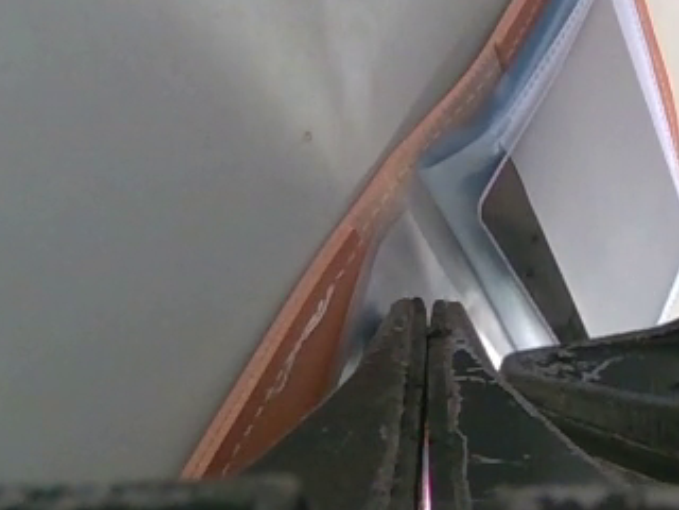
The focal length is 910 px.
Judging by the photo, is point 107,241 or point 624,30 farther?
point 624,30

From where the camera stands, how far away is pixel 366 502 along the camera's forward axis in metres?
0.072

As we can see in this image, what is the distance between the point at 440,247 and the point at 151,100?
0.220ft

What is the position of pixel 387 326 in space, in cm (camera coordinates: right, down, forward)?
(0.7, 1.0, 13.0)

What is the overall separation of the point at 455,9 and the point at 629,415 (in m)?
0.073

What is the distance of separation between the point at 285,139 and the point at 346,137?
0.013 meters

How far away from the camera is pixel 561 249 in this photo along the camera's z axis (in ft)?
0.566

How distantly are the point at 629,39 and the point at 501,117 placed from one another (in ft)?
0.162

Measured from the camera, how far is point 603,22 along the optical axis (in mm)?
169

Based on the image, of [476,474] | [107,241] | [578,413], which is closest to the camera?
[476,474]

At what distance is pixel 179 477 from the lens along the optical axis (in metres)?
0.126

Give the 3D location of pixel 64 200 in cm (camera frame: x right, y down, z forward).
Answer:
(-3.0, -0.6, 10.5)

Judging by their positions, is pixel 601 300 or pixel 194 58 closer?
pixel 194 58

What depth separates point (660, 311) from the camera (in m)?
0.213

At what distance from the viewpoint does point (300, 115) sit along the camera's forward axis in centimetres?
13.0

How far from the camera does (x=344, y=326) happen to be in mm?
144

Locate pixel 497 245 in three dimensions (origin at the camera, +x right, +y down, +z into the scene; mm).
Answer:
(28, -2, 156)

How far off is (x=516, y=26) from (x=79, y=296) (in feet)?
0.317

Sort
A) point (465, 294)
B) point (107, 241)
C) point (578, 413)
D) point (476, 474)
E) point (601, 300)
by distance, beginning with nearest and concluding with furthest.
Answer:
1. point (476, 474)
2. point (107, 241)
3. point (578, 413)
4. point (465, 294)
5. point (601, 300)

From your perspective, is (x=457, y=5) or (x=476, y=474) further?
(x=457, y=5)

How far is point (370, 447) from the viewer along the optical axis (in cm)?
8.7

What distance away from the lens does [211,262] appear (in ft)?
0.403
